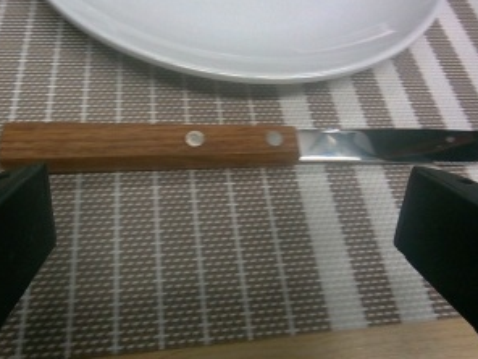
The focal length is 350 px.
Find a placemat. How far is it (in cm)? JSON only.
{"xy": [205, 257], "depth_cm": 11.0}
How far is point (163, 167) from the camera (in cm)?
11.8
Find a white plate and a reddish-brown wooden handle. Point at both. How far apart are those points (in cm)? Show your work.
White plate: pixel (251, 26), depth ≈ 15.6 cm
Reddish-brown wooden handle: pixel (75, 146), depth ≈ 11.0 cm
Difference across the image ≈ 8.4 cm
Depth difference = 15.6 - 11.0 = 4.6 cm
Total distance = √(difference across the image² + depth difference²) = √(8.4² + 4.6²) = 9.6 cm
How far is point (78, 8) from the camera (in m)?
0.133
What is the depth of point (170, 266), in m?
0.108
